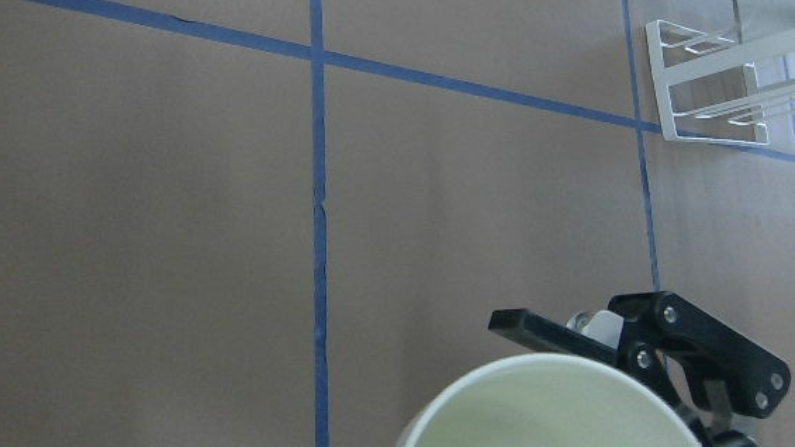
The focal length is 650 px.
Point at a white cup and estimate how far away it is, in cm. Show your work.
Position in the image: (536, 426)
Edges: (407, 426), (685, 426)
Apparent size = 685 − 407 = 278 px
Real size ≈ 9.2 cm
Distance = focal length × real size ÷ apparent size = 650 × 9.2 ÷ 278 = 21.5 cm
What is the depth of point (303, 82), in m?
0.438
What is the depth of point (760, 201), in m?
0.808
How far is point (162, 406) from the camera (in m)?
0.349
